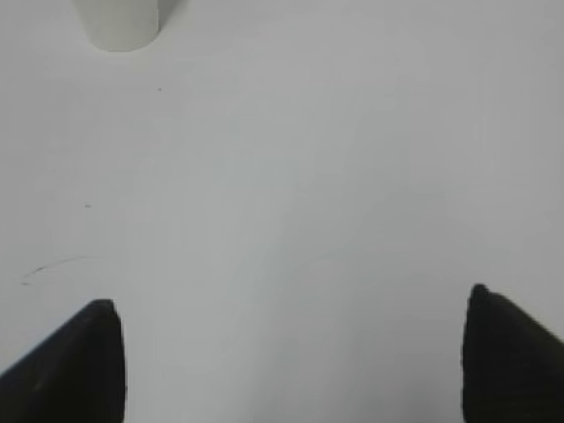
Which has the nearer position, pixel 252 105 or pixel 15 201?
pixel 15 201

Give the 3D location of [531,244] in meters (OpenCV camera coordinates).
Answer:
(0.145, 0.019, 0.378)

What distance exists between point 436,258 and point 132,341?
17.3 cm

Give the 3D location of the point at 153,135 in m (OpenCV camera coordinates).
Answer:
(-0.083, -0.049, 0.423)

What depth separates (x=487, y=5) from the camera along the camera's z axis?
509mm

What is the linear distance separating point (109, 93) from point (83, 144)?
0.152 ft

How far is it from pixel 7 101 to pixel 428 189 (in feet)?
0.919

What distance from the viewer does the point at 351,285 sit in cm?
36.0

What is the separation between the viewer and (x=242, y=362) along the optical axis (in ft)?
1.095

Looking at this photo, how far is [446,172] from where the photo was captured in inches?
16.12

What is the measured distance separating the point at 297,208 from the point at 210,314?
84 millimetres

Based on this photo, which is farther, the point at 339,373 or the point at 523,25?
the point at 523,25

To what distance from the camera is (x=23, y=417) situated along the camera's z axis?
0.080 meters

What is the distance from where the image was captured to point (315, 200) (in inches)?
15.51

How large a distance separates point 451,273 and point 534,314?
4.8 cm

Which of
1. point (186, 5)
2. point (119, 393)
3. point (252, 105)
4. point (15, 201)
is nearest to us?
point (119, 393)

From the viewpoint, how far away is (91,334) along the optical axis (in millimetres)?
104

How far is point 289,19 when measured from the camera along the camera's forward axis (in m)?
0.494

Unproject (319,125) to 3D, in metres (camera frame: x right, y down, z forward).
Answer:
(0.025, -0.057, 0.430)

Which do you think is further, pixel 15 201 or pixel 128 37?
pixel 128 37

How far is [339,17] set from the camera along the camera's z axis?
496mm

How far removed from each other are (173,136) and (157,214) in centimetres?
6.2

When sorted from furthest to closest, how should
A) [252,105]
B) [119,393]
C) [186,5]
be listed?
[186,5]
[252,105]
[119,393]
